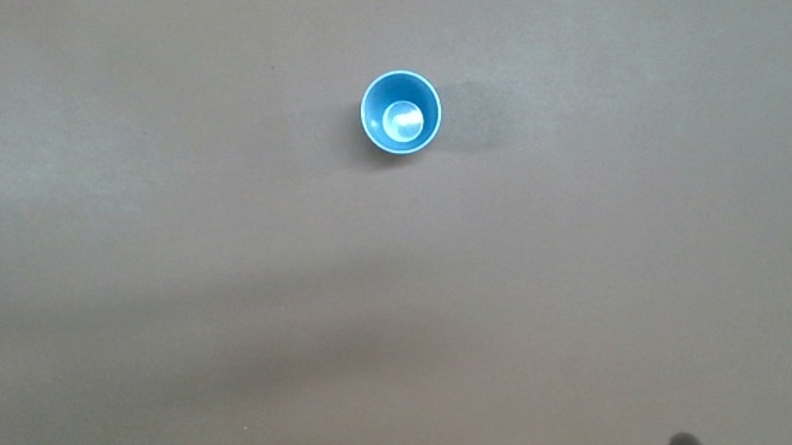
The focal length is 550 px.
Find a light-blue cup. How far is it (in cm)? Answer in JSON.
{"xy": [399, 105], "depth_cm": 60.8}
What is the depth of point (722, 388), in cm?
69.1
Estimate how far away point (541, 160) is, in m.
0.642
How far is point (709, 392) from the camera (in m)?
0.692
